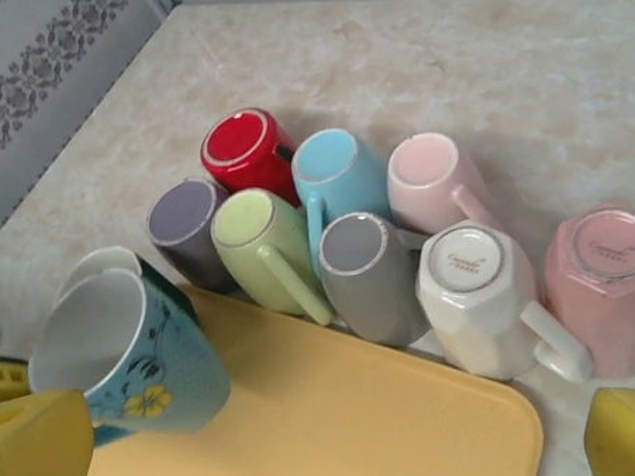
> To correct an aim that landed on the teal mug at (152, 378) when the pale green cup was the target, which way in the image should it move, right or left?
right
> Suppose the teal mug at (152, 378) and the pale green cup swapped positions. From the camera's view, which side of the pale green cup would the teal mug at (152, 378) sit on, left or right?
right
